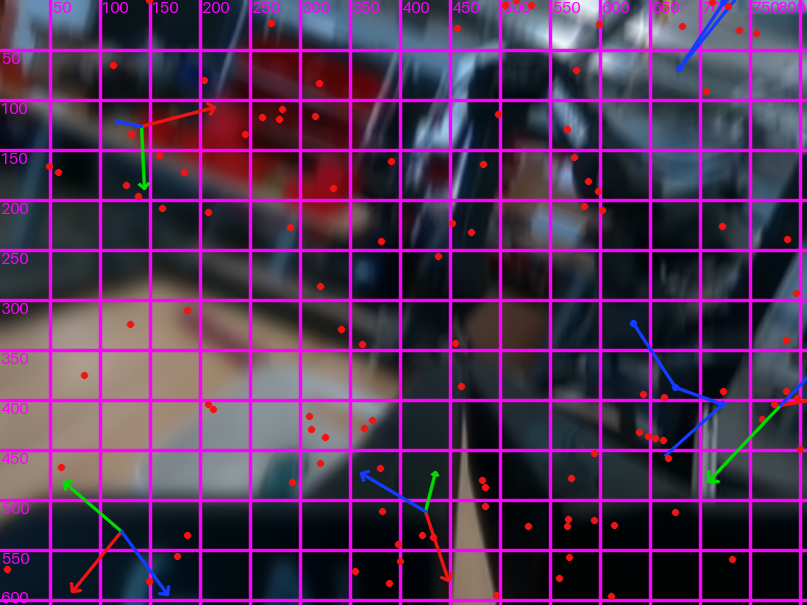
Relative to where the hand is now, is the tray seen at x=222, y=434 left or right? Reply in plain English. The answer is left.
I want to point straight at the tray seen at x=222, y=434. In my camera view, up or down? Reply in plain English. Should be down.
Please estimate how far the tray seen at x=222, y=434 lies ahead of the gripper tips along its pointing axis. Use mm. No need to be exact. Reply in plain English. Something like 251 millimetres.
